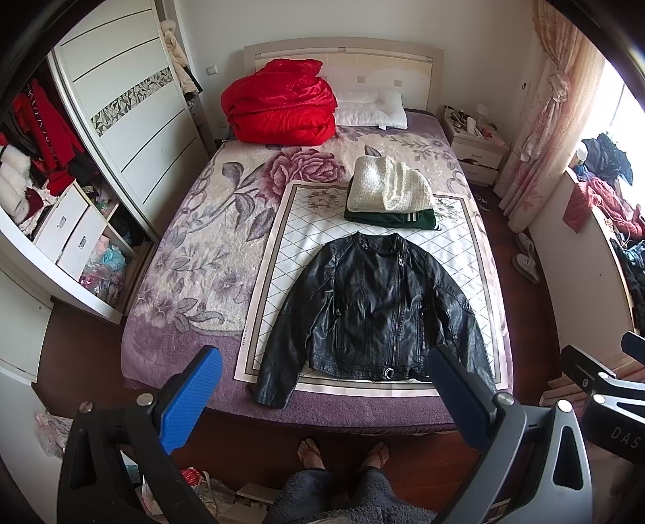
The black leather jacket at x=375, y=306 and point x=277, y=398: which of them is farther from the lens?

black leather jacket at x=375, y=306

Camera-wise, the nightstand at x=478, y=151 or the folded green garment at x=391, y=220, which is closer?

folded green garment

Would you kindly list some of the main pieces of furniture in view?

bed, wardrobe, nightstand

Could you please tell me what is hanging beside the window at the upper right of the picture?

a pink curtain

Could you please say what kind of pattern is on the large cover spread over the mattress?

flowers and leaves

